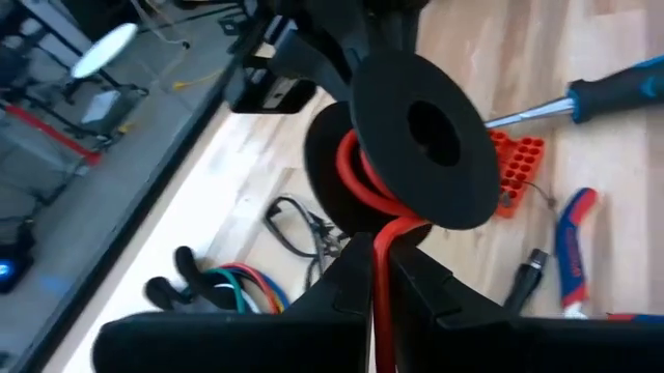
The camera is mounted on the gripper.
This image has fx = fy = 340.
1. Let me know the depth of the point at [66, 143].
267.7 centimeters
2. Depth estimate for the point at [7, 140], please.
278.7 centimeters
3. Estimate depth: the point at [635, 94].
23.0 centimeters
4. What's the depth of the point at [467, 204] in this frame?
10.9 centimeters
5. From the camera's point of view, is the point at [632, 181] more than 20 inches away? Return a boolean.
False
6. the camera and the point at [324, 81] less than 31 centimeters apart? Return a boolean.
True
